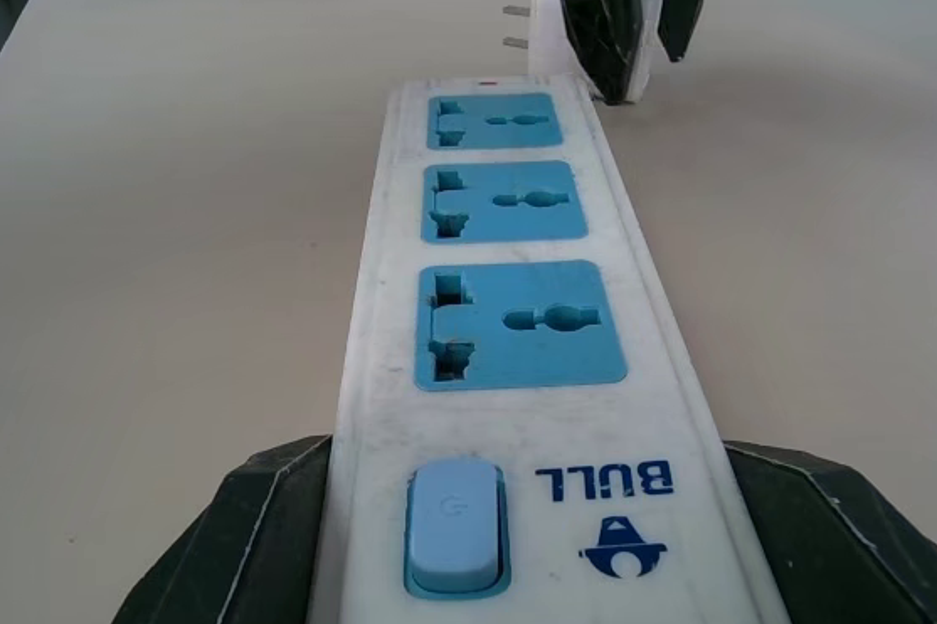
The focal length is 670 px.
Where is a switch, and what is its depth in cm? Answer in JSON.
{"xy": [453, 535], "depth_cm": 7.6}
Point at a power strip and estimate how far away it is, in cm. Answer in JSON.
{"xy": [542, 572], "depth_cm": 7.6}
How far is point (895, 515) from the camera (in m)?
0.066
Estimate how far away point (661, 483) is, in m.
0.083
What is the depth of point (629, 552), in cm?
7.7
